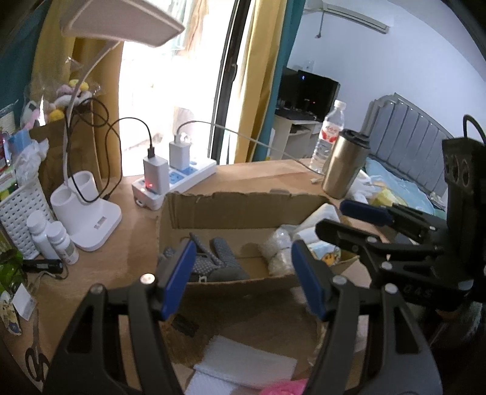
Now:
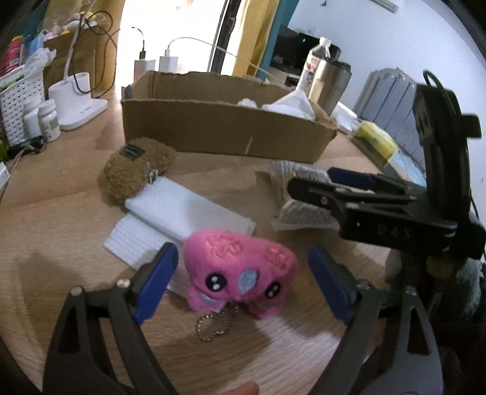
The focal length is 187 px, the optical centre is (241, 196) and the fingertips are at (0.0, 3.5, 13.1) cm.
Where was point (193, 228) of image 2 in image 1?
[255, 378]
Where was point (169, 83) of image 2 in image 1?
[192, 207]
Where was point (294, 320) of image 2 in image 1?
out of view
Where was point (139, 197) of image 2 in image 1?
[204, 361]
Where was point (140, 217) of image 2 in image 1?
[209, 374]
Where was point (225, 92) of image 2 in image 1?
[253, 210]
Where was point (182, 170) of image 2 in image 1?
[230, 321]
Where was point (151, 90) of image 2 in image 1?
[172, 213]
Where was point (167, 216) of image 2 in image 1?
[233, 373]
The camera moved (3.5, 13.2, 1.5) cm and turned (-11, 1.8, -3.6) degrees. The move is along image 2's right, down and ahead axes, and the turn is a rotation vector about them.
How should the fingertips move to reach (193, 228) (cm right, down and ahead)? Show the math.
Same point in image 1: (255, 378)
Lens distortion: too large to triangulate
Estimated depth: about 13.6 cm
Right of the camera: about -3.7 cm
Down from the camera: about 2.4 cm
Offset = (right, down, depth) - fingertips = (-3.7, 2.4, 13.6) - (0.0, 3.5, 13.1) = (-3.7, -1.1, 0.5) cm
Would closing now pinch that exact spot? maybe
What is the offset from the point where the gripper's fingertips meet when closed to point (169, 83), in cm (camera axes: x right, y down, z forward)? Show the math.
Same point in image 1: (192, 207)
Lens distortion: too large to triangulate
Estimated depth: about 22.8 cm
Right of the camera: about -10.8 cm
Down from the camera: about -17.0 cm
Offset = (right, down, depth) - fingertips = (-10.8, -17.0, 22.8) - (0.0, 3.5, 13.1) = (-10.8, -20.5, 9.7) cm
Would closing now pinch that exact spot? no
